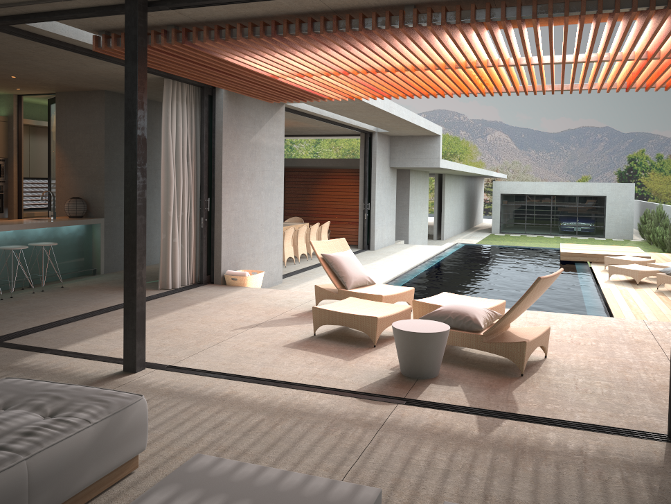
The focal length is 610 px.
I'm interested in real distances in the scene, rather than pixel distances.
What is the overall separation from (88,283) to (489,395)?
6452 millimetres

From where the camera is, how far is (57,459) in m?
2.70

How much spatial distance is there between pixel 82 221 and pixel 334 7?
6.17 metres

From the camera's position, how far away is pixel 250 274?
9.74 metres

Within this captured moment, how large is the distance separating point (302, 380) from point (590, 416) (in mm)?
2081

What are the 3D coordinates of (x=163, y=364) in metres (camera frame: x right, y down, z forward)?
(-1.43, 0.93, 5.16)

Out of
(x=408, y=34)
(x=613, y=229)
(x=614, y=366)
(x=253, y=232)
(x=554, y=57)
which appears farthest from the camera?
(x=613, y=229)

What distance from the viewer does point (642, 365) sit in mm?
5457

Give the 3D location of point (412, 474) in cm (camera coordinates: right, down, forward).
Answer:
(41, 117, 333)

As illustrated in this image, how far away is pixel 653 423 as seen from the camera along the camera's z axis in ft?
13.6

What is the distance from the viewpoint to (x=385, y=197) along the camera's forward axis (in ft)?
58.3

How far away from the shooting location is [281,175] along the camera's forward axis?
432 inches

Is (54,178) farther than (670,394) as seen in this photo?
Yes

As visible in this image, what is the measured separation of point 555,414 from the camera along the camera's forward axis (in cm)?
427

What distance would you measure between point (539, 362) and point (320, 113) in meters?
8.35

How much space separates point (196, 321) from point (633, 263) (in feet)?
33.7

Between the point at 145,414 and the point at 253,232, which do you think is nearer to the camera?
the point at 145,414

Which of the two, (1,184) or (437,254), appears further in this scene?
(437,254)

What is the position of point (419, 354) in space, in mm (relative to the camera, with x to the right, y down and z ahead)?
(667, 805, 4913)

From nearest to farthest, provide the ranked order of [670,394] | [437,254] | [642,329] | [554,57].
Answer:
[670,394] → [554,57] → [642,329] → [437,254]

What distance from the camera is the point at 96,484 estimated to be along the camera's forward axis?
3016 mm

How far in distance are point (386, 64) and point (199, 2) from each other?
2.41 metres

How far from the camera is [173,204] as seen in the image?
8591mm
